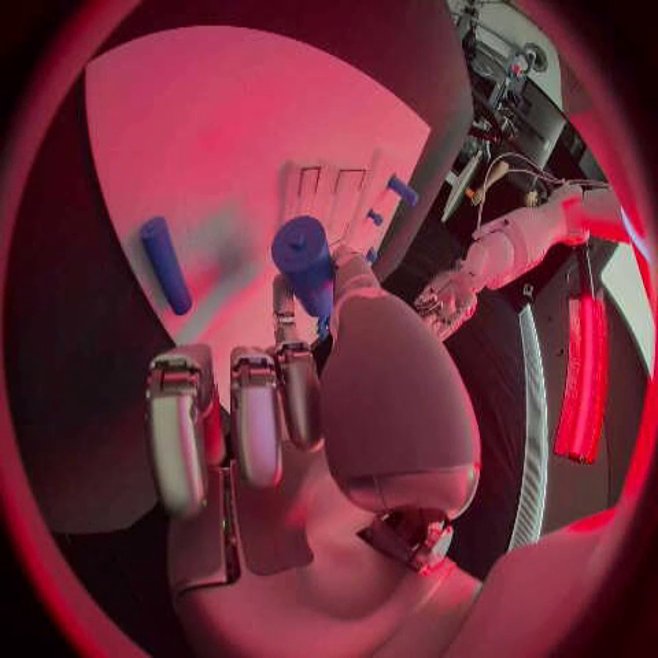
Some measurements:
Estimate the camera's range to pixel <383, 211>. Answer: around 27.1 centimeters
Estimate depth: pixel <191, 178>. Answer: around 7.0 centimeters
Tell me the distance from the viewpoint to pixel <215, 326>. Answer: around 15.1 centimeters
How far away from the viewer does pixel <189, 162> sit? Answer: around 6.4 centimeters
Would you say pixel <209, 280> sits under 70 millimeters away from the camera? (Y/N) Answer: N
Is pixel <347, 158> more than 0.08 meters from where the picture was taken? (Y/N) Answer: Y
